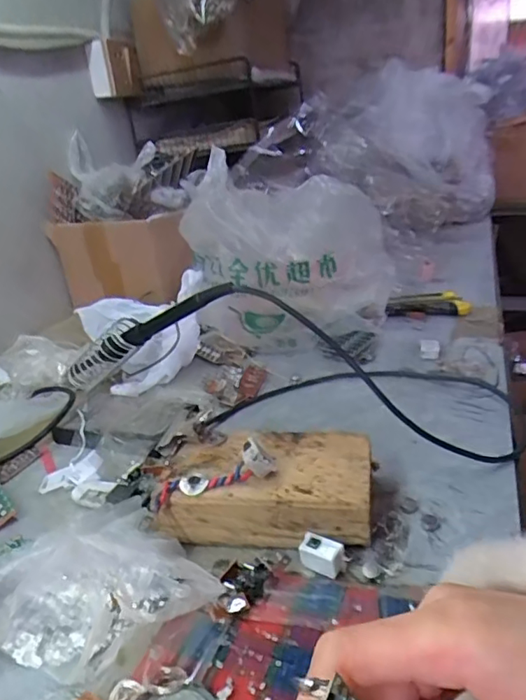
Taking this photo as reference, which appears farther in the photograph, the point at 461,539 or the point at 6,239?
the point at 6,239

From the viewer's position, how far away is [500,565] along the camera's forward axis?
0.209 meters

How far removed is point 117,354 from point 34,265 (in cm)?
40.9

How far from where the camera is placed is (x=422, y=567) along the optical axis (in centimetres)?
34.0

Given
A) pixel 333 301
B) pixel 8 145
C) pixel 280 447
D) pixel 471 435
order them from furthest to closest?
pixel 8 145 > pixel 333 301 > pixel 471 435 > pixel 280 447

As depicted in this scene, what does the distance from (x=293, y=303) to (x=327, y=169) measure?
1.188ft

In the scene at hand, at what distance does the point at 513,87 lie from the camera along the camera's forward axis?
1.974 m

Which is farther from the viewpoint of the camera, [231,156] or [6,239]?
[231,156]

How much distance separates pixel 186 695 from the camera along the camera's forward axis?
265 millimetres

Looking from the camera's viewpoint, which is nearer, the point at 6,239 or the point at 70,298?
the point at 6,239

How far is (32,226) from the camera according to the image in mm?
792

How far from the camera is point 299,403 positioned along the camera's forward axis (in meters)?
0.544

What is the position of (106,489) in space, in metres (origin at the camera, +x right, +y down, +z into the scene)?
(-0.122, 0.109, 0.433)

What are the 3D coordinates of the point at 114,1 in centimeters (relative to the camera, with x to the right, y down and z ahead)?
(-22.6, -52.9, 83.7)

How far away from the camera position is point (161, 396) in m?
0.556

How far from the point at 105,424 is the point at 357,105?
33.83 inches

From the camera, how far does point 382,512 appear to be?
1.268ft

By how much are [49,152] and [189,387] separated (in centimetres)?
44.6

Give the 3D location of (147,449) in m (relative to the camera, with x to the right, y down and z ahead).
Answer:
(-0.099, 0.085, 0.473)

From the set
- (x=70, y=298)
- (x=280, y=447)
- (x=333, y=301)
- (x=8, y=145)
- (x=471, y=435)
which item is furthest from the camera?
(x=70, y=298)

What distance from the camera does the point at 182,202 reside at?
801 millimetres

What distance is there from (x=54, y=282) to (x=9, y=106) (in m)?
0.242

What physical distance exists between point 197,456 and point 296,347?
0.835 feet
